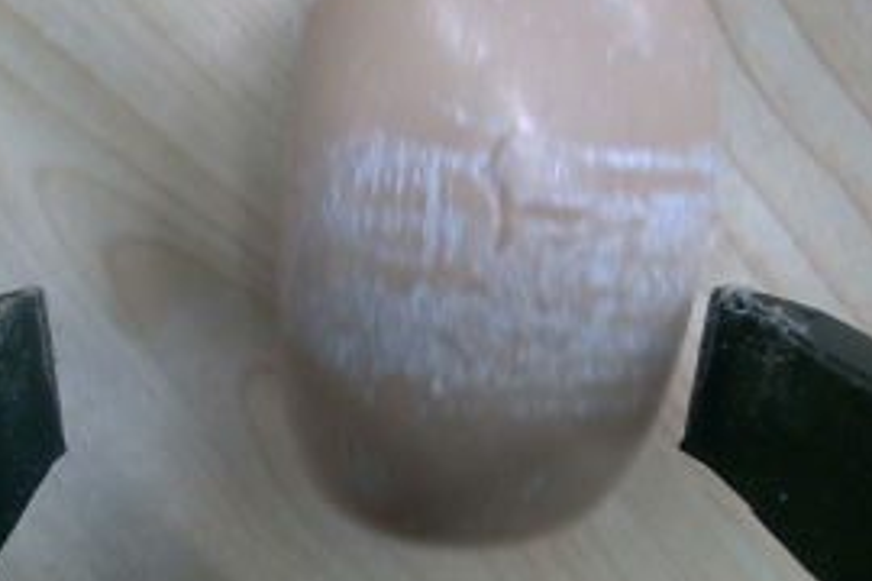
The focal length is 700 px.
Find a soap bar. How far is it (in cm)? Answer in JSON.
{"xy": [498, 163], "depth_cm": 7.0}
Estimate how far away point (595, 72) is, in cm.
7.1
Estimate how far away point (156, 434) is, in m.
0.116
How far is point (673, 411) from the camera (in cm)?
11.6
